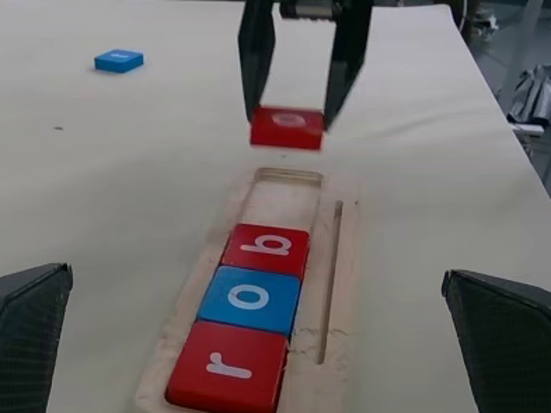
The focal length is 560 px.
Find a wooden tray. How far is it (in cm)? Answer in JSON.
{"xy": [290, 199], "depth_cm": 29.5}
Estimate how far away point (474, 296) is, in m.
0.091
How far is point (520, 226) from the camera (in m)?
0.290
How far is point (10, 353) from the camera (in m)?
0.074
